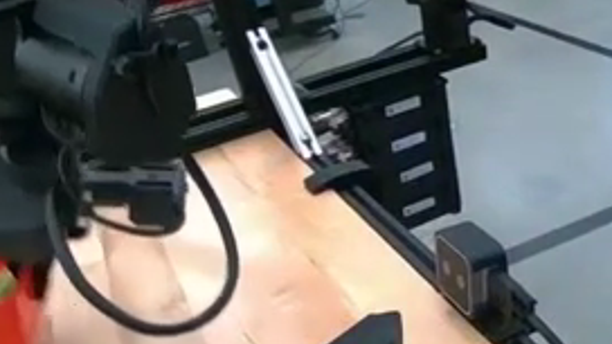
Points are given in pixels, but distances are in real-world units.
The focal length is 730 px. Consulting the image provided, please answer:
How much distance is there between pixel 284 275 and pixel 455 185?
43.5cm

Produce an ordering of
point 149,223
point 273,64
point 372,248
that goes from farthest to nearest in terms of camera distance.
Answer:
point 273,64 > point 372,248 > point 149,223

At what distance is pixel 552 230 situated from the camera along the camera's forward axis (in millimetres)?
2012

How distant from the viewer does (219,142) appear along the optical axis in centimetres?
82.4

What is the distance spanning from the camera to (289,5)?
12.661 ft

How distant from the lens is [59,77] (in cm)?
37.2

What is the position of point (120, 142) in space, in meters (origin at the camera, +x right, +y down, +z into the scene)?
(-0.087, -0.013, 0.378)

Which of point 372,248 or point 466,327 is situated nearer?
point 466,327

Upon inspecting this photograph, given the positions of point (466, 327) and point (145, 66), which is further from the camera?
point (466, 327)

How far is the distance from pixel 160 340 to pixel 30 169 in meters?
0.155

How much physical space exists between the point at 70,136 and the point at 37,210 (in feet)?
0.149

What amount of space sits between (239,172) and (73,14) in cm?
38.1

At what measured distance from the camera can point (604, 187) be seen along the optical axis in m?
2.154

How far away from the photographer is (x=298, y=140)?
0.748 meters

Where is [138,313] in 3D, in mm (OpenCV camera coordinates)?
(-118, 103, 555)

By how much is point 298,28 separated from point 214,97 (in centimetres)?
306.4

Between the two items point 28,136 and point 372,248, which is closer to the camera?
point 28,136

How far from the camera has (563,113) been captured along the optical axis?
270.4 cm

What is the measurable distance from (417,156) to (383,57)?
0.126m

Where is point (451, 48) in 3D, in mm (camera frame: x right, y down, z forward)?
(178, -151, 883)

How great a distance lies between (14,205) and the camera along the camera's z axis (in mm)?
410

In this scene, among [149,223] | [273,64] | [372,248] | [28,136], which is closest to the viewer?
[28,136]

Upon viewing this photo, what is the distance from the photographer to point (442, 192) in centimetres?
93.0
